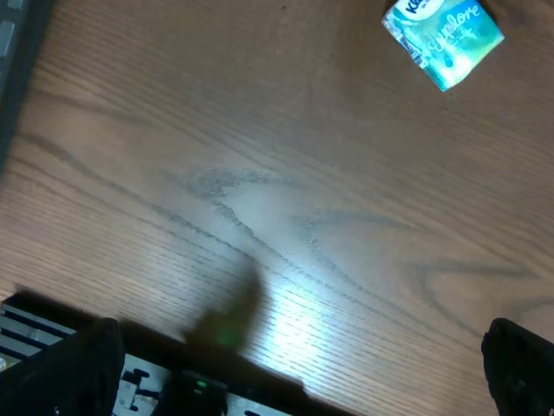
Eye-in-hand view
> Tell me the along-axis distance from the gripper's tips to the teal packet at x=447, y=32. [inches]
8.9 in
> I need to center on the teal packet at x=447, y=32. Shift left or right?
right
